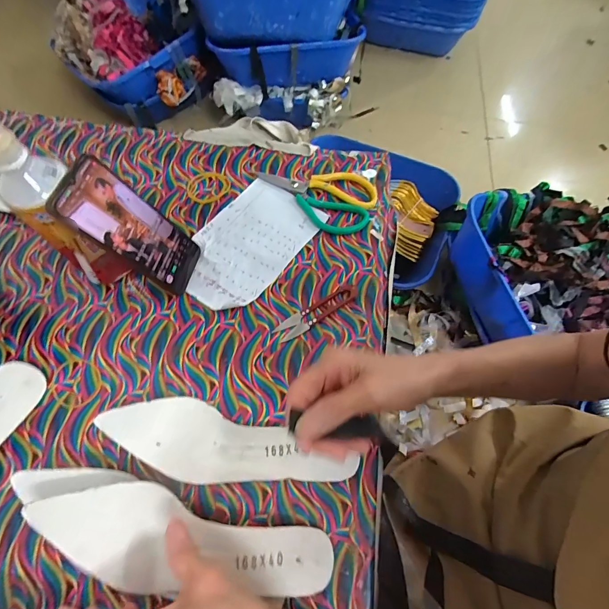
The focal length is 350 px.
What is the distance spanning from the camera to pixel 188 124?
1.751 m

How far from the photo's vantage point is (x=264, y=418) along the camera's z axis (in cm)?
38.1

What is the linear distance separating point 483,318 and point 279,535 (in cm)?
92.2

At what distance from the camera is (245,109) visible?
1465mm

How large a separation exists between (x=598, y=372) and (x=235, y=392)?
378mm

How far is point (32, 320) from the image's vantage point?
44.0 cm

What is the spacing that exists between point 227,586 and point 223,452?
12.8cm

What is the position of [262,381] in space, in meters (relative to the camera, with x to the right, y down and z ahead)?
(-0.048, 0.089, 0.399)

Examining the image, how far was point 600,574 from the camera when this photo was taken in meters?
0.234

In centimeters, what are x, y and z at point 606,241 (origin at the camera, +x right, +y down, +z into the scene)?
(97.1, -20.2, 109.4)

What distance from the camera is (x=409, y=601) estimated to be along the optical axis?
37.9 cm

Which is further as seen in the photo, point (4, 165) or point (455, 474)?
point (455, 474)

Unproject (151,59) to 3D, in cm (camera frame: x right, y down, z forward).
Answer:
(-61.8, -98.6, 144.3)

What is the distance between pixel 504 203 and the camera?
108.7 centimetres

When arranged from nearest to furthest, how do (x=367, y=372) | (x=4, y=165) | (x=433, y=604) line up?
1. (x=367, y=372)
2. (x=4, y=165)
3. (x=433, y=604)

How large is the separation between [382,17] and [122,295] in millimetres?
2127

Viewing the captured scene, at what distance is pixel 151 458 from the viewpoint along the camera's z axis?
34.2 centimetres

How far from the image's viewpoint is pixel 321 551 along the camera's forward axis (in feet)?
1.048

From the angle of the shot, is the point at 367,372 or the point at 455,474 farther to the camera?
the point at 455,474

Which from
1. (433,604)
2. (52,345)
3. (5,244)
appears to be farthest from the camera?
(5,244)

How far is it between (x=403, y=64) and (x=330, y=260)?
206.2cm
